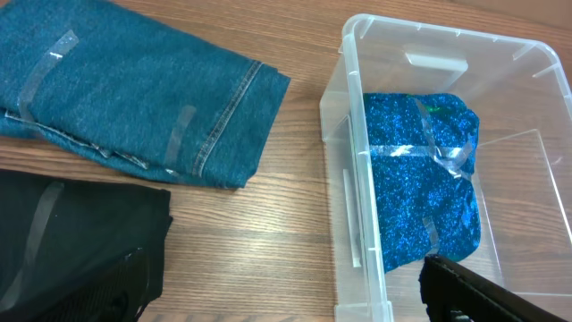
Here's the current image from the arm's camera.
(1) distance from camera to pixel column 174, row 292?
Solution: 30.7 centimetres
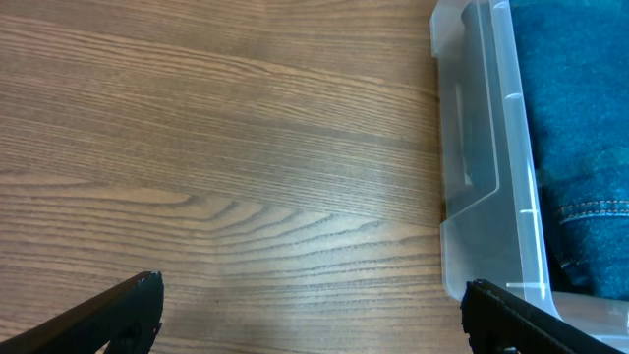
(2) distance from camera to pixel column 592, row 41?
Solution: 24.2 centimetres
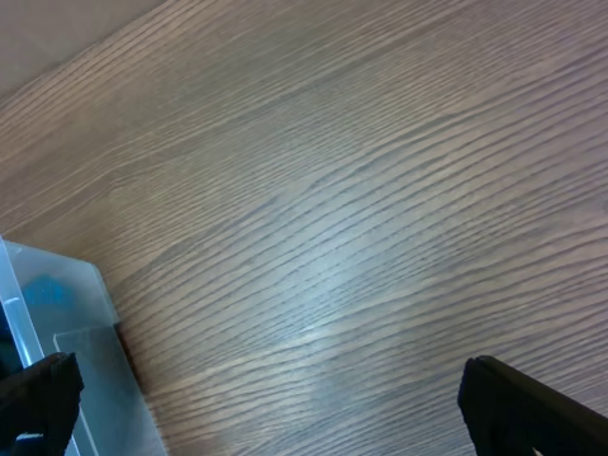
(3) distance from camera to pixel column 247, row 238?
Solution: 38.2 centimetres
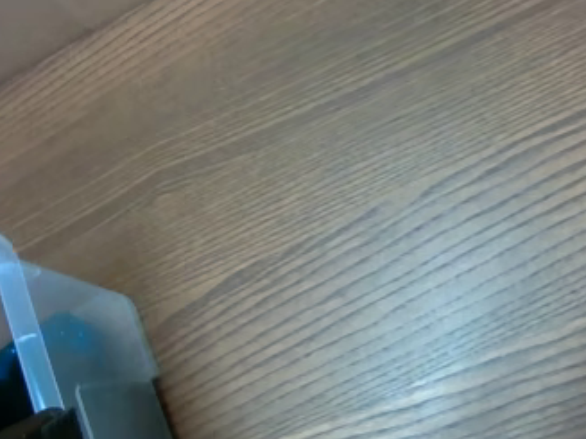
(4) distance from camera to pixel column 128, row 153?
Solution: 49.0 centimetres
